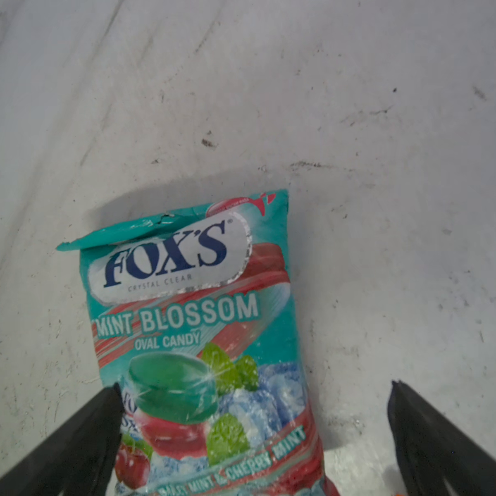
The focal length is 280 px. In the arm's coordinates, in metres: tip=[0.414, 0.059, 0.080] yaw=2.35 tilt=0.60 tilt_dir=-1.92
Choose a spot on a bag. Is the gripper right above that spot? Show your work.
Bag: at (185, 274)
Spot straight below the gripper: (269, 372)
Error right in the picture ~ -0.039 m
Error up in the picture ~ 0.039 m
Picture right, in the arm's axes = (cos(yaw), sin(yaw)) = (cos(2.35), sin(2.35)) = (-0.703, 0.711)
Picture up, in the arm's axes = (-sin(yaw), cos(yaw)) = (-0.711, -0.703)
Move = error right * picture right + error up * picture up = -0.039 * (-0.703, 0.711) + 0.039 * (-0.711, -0.703) = (0.000, -0.055) m
Target = tip + move = (0.414, 0.059) + (0.000, -0.055) = (0.414, 0.004) m
Distance to move = sqrt(0.000**2 + (-0.055)**2) = 0.055 m
Lined up (within 0.02 m)? 0.055 >= 0.02, so no
